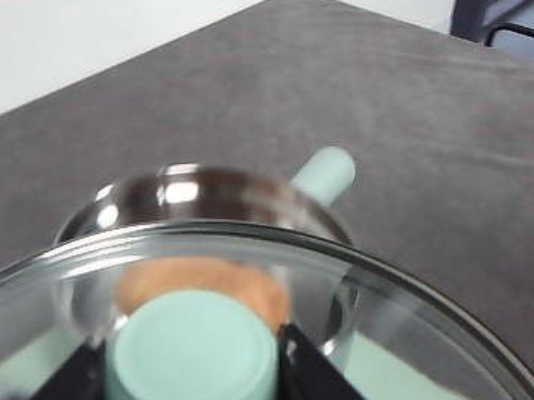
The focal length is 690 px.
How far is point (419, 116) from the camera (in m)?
0.741
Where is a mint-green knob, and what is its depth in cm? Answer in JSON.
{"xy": [192, 358], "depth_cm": 11.3}
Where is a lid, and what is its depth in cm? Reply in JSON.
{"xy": [432, 370], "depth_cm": 17.8}
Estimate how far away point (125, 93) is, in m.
0.769
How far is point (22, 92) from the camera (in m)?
0.739
